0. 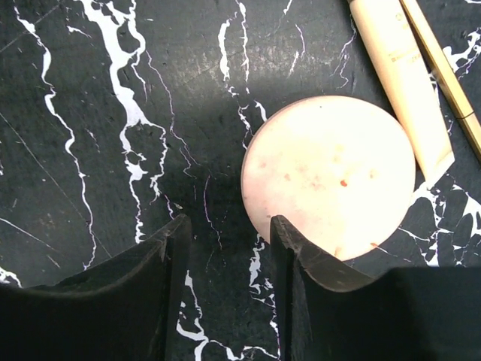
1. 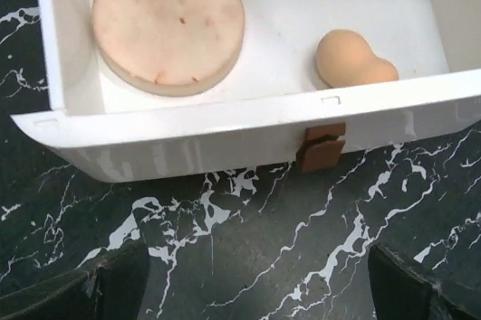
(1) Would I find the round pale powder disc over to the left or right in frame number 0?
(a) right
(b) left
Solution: a
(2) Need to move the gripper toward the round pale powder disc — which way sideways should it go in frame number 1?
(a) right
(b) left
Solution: b
